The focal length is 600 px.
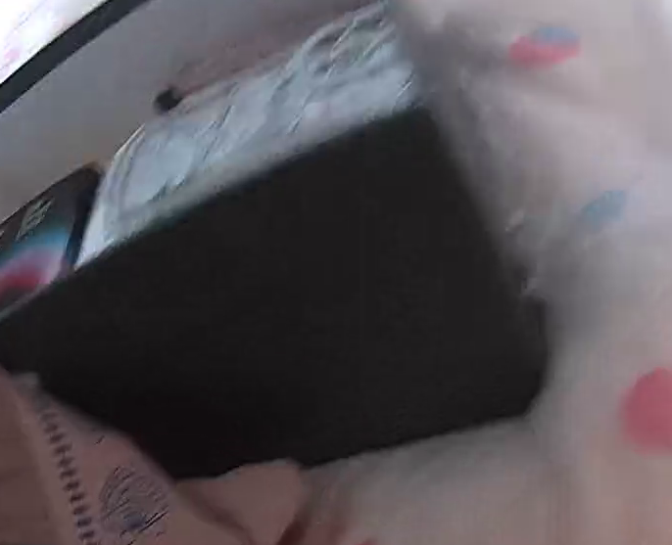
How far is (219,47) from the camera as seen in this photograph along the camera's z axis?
301mm

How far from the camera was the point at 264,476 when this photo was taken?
0.580 ft

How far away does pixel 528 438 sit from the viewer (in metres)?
0.165

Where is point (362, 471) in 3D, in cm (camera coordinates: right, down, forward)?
(0.9, 6.2, 18.3)

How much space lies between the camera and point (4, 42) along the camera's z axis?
0.732 m

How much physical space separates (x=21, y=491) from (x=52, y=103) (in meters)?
0.242

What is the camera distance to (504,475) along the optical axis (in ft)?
0.529

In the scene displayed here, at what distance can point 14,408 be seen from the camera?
0.431 ft

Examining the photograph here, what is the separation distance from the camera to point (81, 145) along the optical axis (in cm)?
32.8

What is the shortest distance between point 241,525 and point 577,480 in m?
0.098

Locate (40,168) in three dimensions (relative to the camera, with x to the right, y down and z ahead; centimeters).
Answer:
(-17.0, -7.0, 32.8)

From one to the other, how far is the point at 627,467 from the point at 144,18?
0.288 meters

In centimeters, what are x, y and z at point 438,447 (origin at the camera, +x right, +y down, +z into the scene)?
(3.1, 5.2, 17.6)

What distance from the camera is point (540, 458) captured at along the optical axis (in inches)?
6.23

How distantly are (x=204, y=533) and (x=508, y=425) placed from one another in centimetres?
9.4

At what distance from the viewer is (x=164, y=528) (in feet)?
0.492
